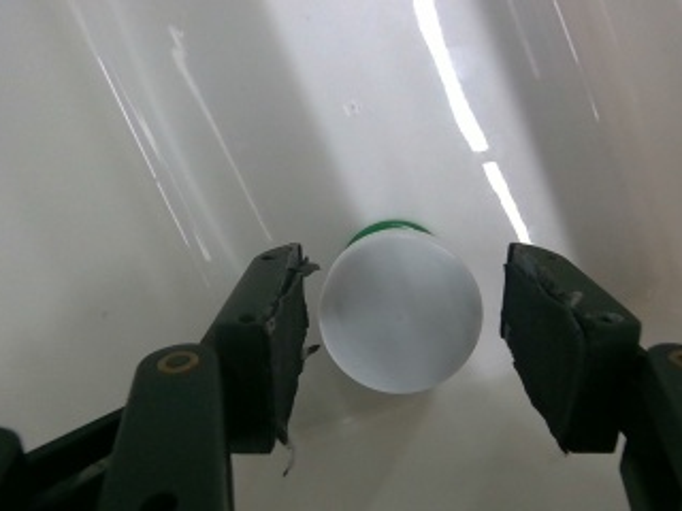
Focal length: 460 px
The camera is separated from the frosted bottle seen at (401, 311) by 9.4 cm.
The point at (237, 50) is at a depth of 15.9 cm.
The actual distance between the frosted bottle seen at (401, 311) and the point at (461, 126) is close to 8.8 cm.
The point at (295, 154) sits 16.3 cm from the camera.
The camera depth at the point at (84, 182) is 14.8 cm.
The camera sees the point at (580, 111) at a depth of 15.0 cm.
